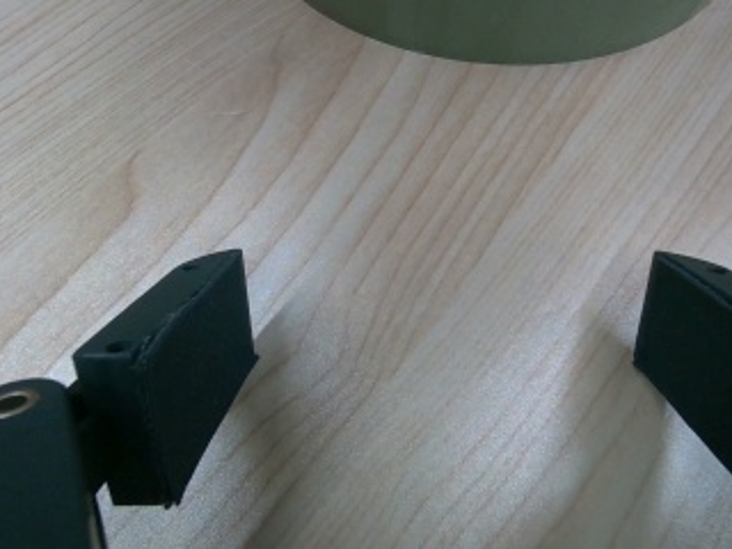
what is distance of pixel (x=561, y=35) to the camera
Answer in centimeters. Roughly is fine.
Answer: 13 centimeters from the camera.
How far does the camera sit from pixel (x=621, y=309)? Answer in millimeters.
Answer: 102 millimeters or so.
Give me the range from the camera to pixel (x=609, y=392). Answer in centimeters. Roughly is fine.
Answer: That's 9 centimeters.
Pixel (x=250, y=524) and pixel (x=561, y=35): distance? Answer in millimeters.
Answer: Roughly 134 millimeters in a straight line.
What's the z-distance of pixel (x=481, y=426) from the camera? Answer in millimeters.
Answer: It's 94 millimeters away.
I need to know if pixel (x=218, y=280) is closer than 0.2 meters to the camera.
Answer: Yes.
